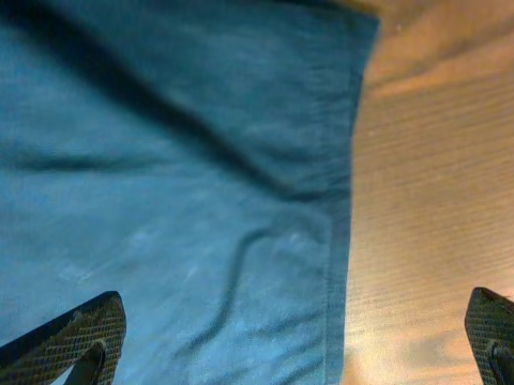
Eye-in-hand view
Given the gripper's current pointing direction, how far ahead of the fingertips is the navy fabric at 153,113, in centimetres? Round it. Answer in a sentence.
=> Moving straight along its axis, the tool tip reaches the level of the navy fabric at 153,113 after 8 centimetres.
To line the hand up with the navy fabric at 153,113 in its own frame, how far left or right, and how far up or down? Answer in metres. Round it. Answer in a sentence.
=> In the gripper frame, pointing the fingers straight at the navy fabric at 153,113 calls for a shift of 0.06 metres to the left and 0.04 metres up.
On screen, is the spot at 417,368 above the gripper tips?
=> No.
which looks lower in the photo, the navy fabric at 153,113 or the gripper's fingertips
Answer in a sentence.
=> The gripper's fingertips are lower in the photo.
